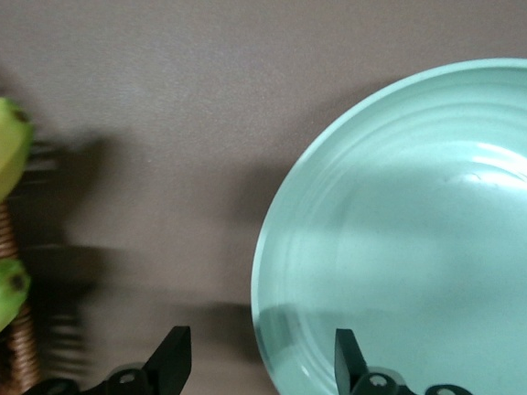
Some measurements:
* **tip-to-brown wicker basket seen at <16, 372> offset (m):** left 0.110, down 0.004 and back 0.007
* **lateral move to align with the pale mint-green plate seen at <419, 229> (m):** right 0.076
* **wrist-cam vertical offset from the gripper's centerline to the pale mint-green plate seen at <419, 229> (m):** up 0.058
